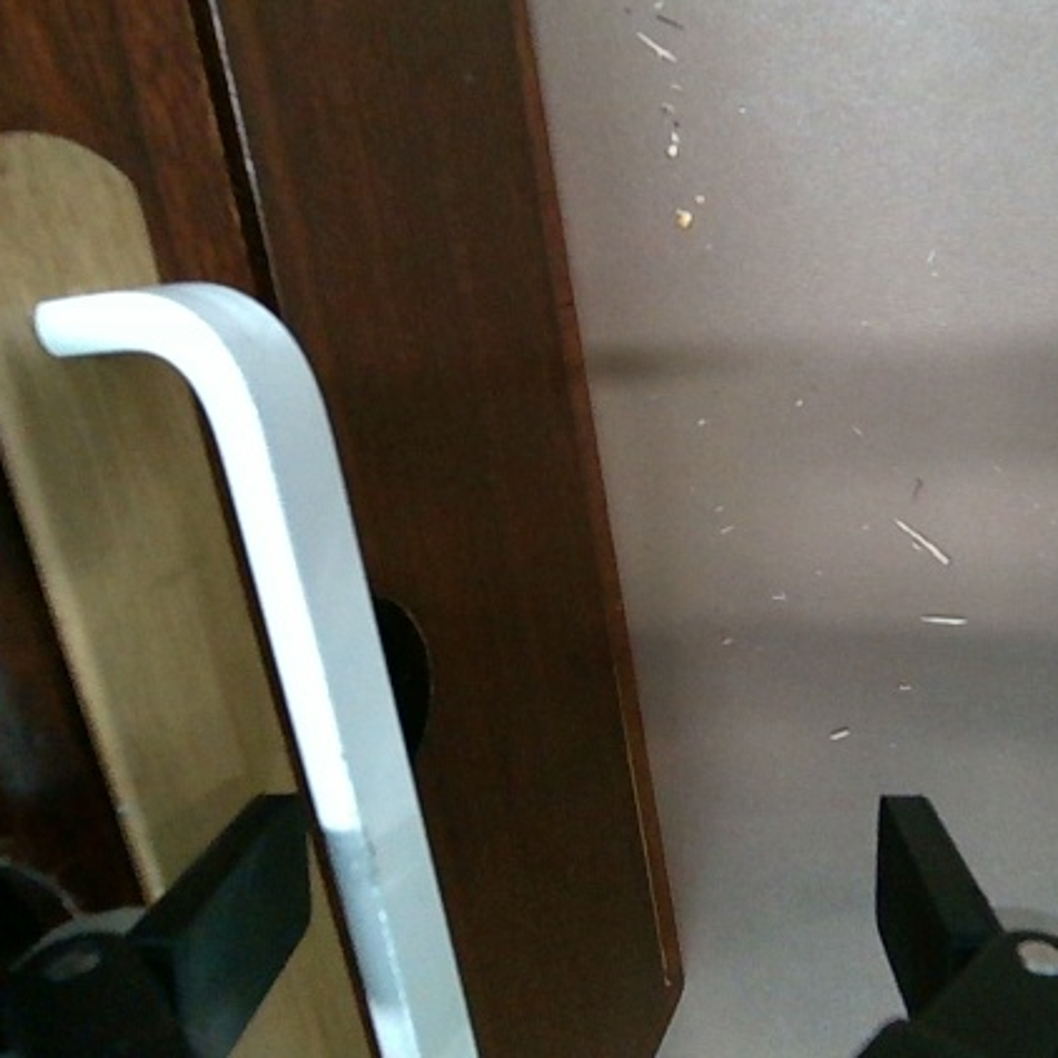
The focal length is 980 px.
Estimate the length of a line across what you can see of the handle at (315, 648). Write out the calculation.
Actual span: about 9.9 cm
Edge pixels: (144, 288), (448, 926)
Span in pixels = sqrt((448 - 144)^2 + (926 - 288)^2) = 707 px
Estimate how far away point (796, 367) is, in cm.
25.2
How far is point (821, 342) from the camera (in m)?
0.247
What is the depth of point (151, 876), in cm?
13.4
